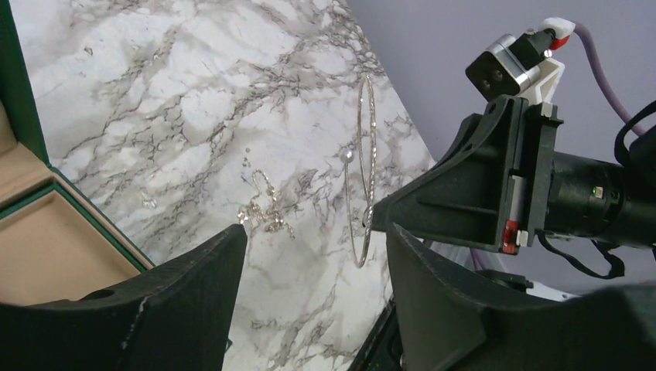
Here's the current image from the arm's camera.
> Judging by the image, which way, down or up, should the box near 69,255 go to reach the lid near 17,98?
up
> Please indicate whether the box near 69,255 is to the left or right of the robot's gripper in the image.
left
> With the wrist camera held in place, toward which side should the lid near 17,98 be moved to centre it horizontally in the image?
right
